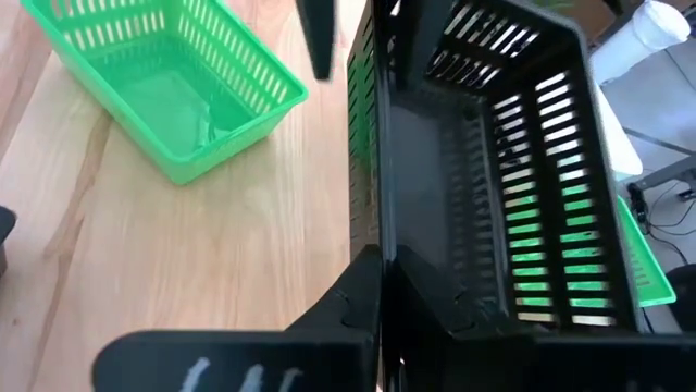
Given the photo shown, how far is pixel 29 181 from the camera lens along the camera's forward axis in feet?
0.667

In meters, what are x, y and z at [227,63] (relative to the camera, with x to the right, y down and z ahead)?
(-0.095, -0.106, 0.277)

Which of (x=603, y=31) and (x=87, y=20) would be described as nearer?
(x=87, y=20)

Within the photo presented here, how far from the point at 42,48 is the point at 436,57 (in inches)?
10.46

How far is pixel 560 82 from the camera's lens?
0.544ft

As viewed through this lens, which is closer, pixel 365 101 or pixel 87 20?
pixel 365 101

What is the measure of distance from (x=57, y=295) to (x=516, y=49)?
26.7 cm

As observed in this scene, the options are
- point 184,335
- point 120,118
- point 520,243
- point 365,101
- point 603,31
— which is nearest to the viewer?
point 184,335

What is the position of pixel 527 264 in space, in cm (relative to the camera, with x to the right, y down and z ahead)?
(8.6, 3.1, 16.8)

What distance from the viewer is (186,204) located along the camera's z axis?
234 mm

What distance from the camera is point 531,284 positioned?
16.5 cm

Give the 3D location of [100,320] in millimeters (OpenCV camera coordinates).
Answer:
(-132, 65, 187)

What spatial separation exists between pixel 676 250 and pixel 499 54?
2.734 metres

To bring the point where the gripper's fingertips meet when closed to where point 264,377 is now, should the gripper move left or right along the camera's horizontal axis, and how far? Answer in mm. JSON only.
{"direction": "left", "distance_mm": 19}

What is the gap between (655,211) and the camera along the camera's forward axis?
222.5cm

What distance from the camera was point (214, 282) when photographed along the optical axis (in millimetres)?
219

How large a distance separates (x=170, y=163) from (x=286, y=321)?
4.68 inches

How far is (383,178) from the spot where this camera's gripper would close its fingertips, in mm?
25

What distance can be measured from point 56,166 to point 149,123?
0.202 ft

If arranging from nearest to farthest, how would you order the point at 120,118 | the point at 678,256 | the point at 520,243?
the point at 520,243 < the point at 120,118 < the point at 678,256

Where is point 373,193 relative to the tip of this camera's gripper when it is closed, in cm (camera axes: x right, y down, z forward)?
(-0.3, -2.0, 0.0)

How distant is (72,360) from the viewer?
0.175 meters

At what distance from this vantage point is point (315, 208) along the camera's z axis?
27.4 cm

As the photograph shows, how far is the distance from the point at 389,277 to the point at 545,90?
0.137m

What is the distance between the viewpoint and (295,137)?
297 mm

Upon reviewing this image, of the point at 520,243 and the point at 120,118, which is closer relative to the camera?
the point at 520,243

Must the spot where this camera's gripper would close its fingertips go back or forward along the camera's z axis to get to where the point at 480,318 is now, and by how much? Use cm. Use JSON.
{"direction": "back", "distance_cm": 4.7}
